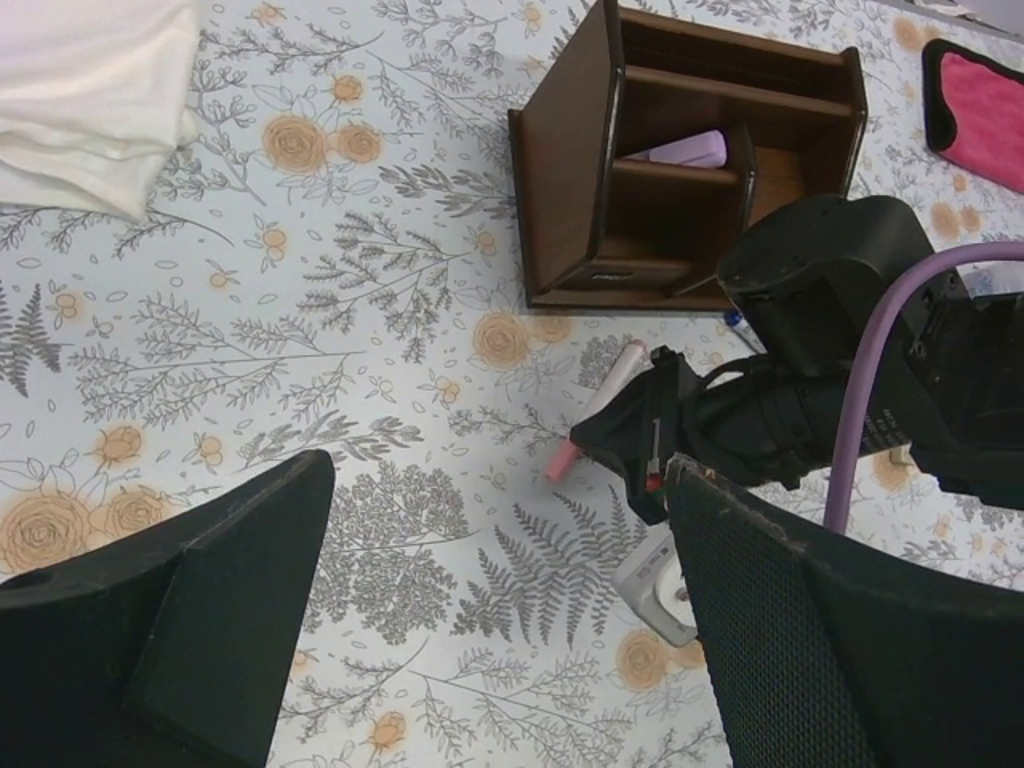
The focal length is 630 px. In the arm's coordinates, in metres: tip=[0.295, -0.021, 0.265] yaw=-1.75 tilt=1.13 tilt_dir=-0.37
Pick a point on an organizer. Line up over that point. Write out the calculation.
Organizer: at (620, 232)
Going straight down, the gripper lands at: (346, 501)
Offset right in the image ~ 0.176 m
Offset up in the image ~ 0.190 m
Image right, in the arm's axes = (cos(yaw), sin(yaw)) = (cos(-1.75), sin(-1.75)) = (-0.178, -0.984)
Image up, in the arm's axes = (-sin(yaw), cos(yaw)) = (0.984, -0.178)
Move = offset right * image right + offset up * image up = 0.176 * (-0.178, -0.984) + 0.190 * (0.984, -0.178) = (0.156, -0.207) m
Target = tip + move = (0.295, -0.021) + (0.156, -0.207) = (0.451, -0.228) m
Distance to move = sqrt(0.156**2 + (-0.207)**2) = 0.259 m
Lined up already (within 0.02 m)? 0.259 >= 0.02, so no
